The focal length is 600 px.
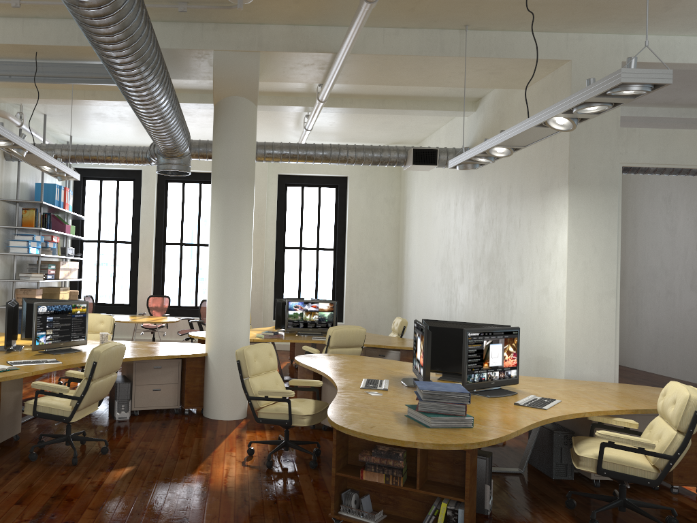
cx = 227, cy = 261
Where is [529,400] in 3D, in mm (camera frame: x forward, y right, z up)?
(4785, 2389, -1104)

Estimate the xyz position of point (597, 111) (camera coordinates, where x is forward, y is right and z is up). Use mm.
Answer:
(4173, 2558, 1038)

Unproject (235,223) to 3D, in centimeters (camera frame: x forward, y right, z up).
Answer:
(692, 9, 44)

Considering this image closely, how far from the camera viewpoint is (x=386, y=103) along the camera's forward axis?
30.5ft

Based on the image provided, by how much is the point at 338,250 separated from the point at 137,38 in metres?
9.79

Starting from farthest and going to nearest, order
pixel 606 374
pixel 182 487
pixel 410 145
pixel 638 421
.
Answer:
1. pixel 410 145
2. pixel 606 374
3. pixel 638 421
4. pixel 182 487

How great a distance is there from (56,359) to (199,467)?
1.91 metres

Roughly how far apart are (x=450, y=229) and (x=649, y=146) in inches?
149

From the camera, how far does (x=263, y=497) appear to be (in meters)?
4.54

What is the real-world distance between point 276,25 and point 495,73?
2.67m

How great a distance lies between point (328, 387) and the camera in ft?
21.3

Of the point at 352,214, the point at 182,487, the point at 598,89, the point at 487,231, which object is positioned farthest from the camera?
the point at 352,214

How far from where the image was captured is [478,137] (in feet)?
30.0

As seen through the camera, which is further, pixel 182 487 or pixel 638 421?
pixel 638 421

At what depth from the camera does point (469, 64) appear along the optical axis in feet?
22.5

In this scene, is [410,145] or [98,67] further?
[410,145]

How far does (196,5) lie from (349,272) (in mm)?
8408

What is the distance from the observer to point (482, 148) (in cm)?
561

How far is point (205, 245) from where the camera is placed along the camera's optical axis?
1388 centimetres

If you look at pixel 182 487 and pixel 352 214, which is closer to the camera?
pixel 182 487

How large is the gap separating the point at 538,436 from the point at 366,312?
26.3ft

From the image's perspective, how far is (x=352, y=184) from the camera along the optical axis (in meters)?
13.5

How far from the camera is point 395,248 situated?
13.5 meters
